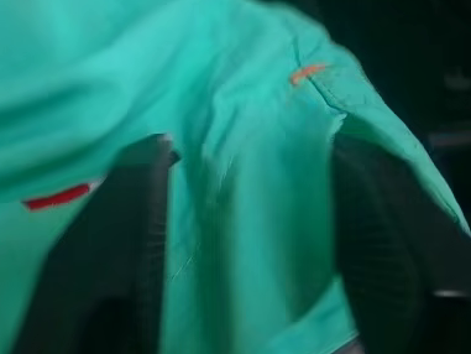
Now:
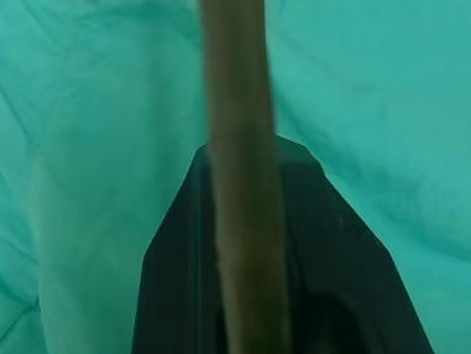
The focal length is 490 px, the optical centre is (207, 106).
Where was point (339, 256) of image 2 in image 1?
on the gripper
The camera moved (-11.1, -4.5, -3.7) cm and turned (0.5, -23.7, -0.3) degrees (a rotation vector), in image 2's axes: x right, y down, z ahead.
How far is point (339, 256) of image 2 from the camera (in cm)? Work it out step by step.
Match in image 1: it moves with the camera, so can't triangulate
Depth ≈ 6.5 cm
